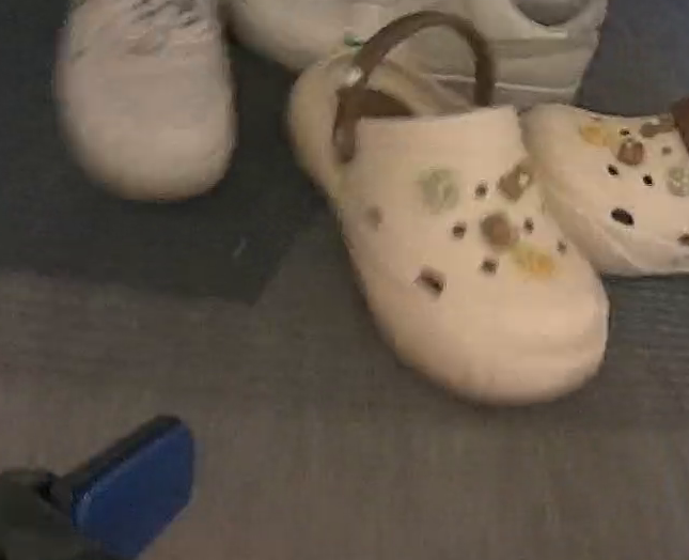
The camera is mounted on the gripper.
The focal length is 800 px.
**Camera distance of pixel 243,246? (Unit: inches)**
18.1 in.

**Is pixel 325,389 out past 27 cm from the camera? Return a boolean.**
True

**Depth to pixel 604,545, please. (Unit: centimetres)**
38.5 cm.

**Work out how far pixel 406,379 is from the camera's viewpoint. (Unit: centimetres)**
42.7 cm.

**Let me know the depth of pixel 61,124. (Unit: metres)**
0.483 m.

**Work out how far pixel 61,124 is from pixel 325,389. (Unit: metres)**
0.242 m.

